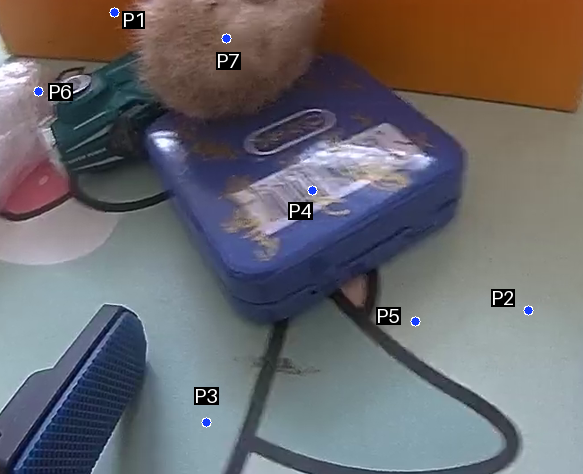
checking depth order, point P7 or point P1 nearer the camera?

Point P7.

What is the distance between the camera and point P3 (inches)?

4.4 inches.

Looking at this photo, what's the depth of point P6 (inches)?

6.2 inches.

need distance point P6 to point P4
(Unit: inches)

3.9 inches.

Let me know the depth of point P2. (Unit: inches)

4.7 inches.

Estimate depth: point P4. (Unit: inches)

4.9 inches.

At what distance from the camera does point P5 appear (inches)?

4.8 inches.

